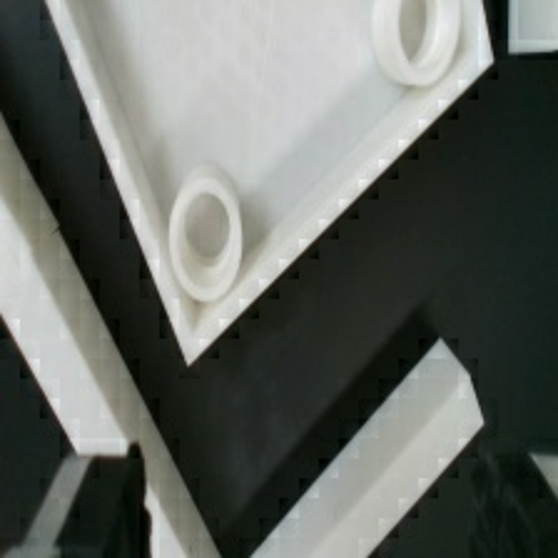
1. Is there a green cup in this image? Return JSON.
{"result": false}
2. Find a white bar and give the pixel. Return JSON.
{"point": [374, 462]}
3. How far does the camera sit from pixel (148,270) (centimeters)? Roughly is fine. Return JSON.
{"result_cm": 20}
